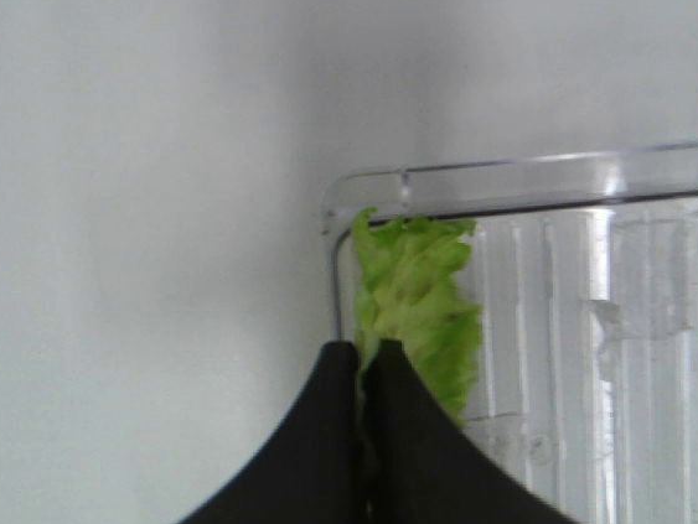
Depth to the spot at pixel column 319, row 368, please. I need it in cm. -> 10.5
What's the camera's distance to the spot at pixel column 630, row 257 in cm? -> 20.3
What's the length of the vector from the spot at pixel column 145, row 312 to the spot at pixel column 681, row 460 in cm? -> 18.7
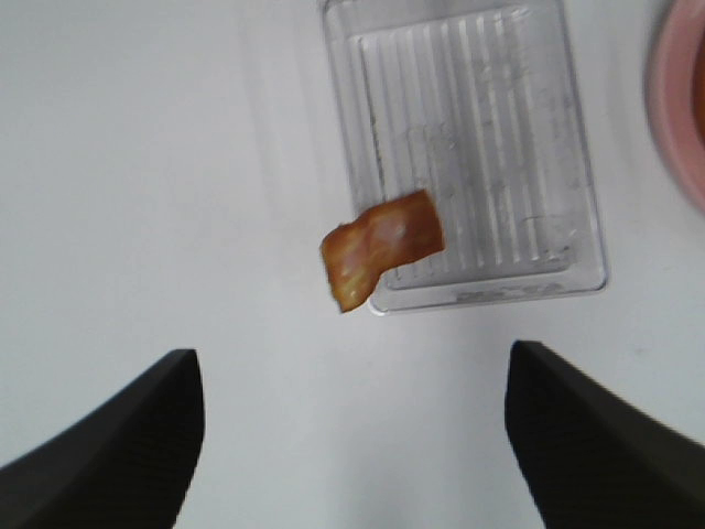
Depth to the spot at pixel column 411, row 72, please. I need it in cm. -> 35.5
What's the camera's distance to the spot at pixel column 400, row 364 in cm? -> 36.0
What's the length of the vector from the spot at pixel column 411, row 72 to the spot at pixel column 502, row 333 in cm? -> 17.9
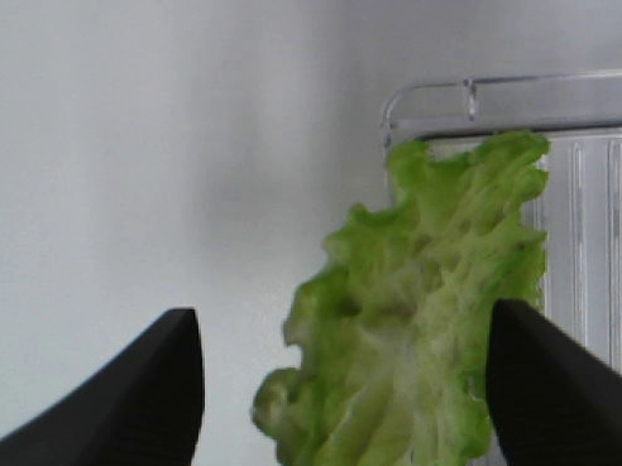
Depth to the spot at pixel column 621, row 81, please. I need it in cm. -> 18.4
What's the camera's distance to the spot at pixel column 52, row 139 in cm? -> 18.9
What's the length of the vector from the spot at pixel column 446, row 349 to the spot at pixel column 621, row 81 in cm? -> 10.0
